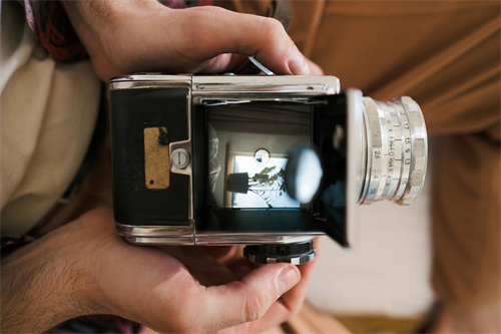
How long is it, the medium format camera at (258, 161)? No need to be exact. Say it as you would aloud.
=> Seven inches.
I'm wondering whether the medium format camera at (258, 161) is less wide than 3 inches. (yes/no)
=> No.
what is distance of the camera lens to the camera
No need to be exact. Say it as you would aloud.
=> Eight inches.
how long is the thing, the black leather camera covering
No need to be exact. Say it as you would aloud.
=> Three inches.
